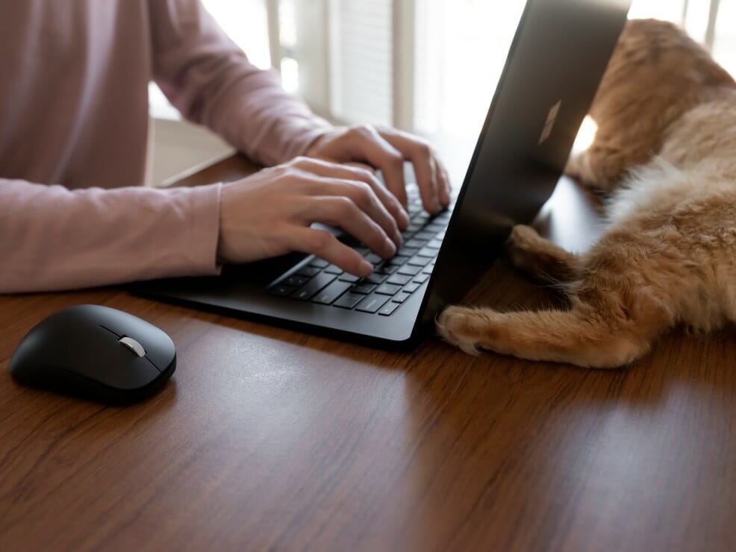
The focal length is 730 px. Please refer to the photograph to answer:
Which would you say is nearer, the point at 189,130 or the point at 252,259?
the point at 252,259

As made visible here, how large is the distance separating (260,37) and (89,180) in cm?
127

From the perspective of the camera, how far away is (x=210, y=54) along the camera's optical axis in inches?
49.6

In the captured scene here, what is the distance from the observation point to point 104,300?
0.80 metres

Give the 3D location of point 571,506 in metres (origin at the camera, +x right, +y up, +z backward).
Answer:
(0.14, -0.16, -0.51)

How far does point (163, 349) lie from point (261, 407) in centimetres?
11

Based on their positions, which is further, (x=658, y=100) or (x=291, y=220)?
(x=658, y=100)

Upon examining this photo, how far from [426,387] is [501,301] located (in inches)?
7.9

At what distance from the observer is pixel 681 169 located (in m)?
1.03

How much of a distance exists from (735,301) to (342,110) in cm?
164

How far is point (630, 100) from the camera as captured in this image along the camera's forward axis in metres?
1.27

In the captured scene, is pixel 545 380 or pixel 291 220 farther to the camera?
pixel 291 220

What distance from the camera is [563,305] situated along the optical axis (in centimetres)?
80

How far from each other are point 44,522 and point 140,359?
0.52 ft

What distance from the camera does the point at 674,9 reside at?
1629 mm

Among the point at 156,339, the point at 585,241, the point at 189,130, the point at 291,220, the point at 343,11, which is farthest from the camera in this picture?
the point at 189,130

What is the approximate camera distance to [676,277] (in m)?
0.78

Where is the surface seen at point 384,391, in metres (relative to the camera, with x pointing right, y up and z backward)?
(0.01, -0.10, -0.64)

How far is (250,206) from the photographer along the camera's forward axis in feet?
2.64

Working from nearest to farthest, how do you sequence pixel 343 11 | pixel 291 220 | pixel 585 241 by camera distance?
pixel 291 220
pixel 585 241
pixel 343 11

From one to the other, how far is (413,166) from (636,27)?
62cm

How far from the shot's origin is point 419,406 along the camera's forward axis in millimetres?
617

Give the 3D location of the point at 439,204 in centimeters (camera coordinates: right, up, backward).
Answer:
(10, 10, -100)
